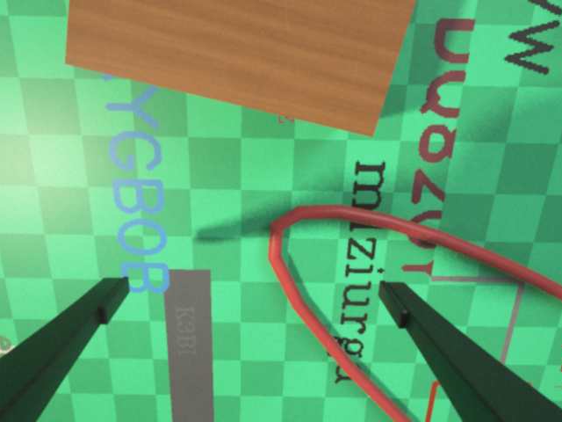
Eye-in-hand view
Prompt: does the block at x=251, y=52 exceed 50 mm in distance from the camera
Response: yes

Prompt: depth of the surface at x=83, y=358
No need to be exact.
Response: 177 mm from the camera.

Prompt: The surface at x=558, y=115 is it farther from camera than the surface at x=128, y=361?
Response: no

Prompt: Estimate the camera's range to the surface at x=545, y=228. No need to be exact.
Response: 170 mm from the camera.

